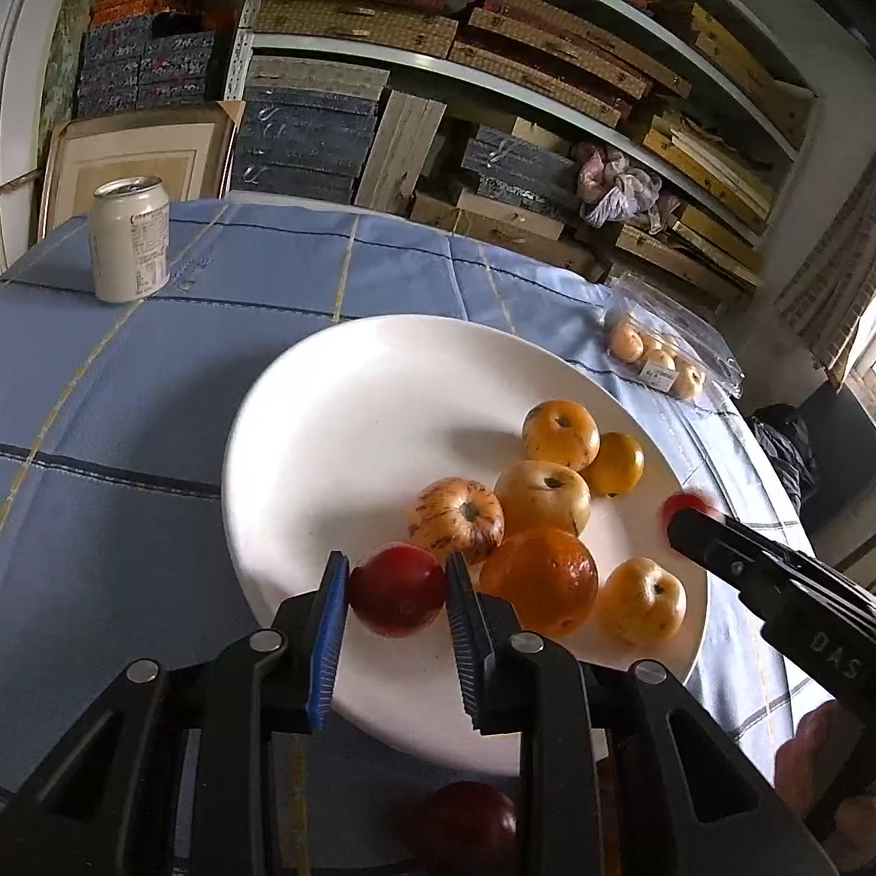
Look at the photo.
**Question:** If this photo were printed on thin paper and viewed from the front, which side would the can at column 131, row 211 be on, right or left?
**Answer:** left

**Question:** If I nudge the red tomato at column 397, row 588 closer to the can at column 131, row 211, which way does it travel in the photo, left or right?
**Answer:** left

